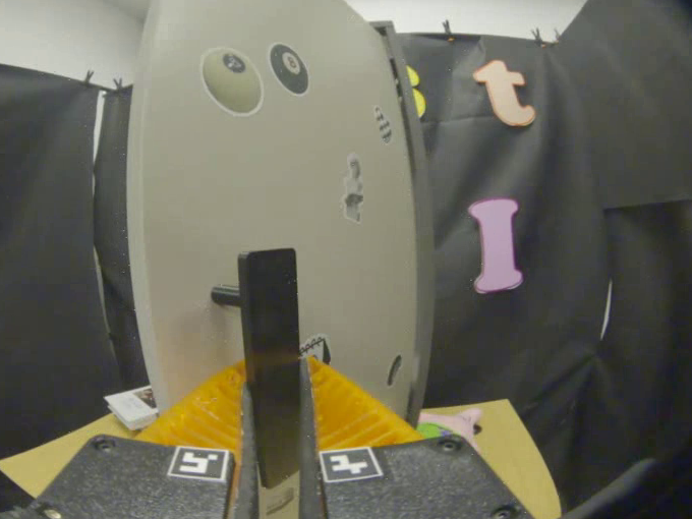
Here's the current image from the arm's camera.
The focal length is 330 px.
Q1. How long would a straight line from the spot at (485, 329) to the spot at (484, 440) be?
A: 14 inches
B: 19 inches
A1. B

Q2. Range to the spot at (509, 267)?
A: 33 inches
B: 49 inches
C: 74 inches
D: 22 inches
A2. A

Q3. What depth would a depth sensor at the camera report for the spot at (14, 280)?
A: 15 inches
B: 36 inches
C: 23 inches
A3. C

Q4. Give an estimate of the distance between the spot at (493, 89) and the spot at (509, 267).
A: 23 inches
B: 82 inches
C: 12 inches
D: 43 inches
A4. A

Q5. Where along the depth axis is the spot at (485, 329), counting from the camera?
A: 54 inches
B: 35 inches
A5. B

Q6. Estimate the distance from the camera to the spot at (484, 440).
A: 17 inches
B: 31 inches
C: 9 inches
D: 5 inches
A6. A

